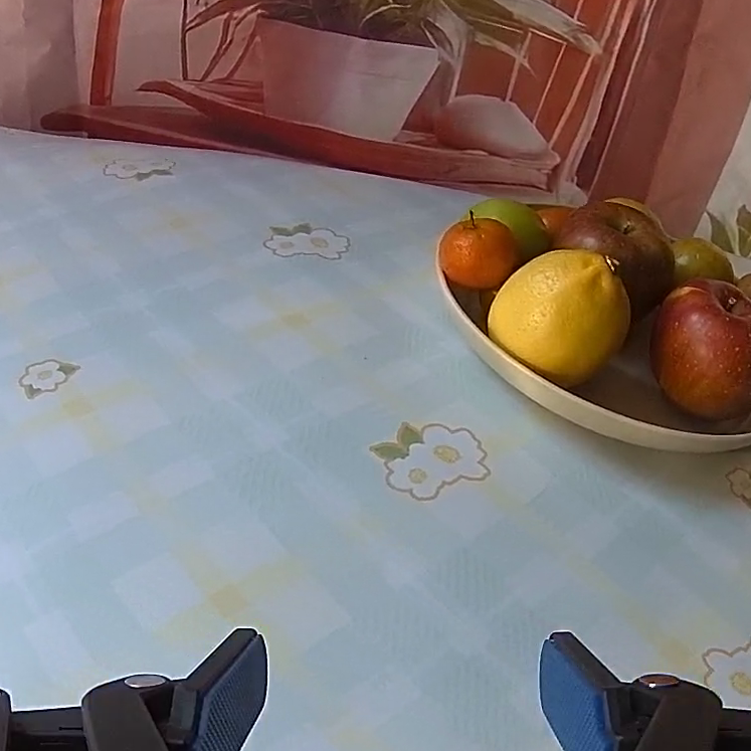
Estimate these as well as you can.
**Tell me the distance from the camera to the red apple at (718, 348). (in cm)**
29.1 centimetres

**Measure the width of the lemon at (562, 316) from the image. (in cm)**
5.1 centimetres

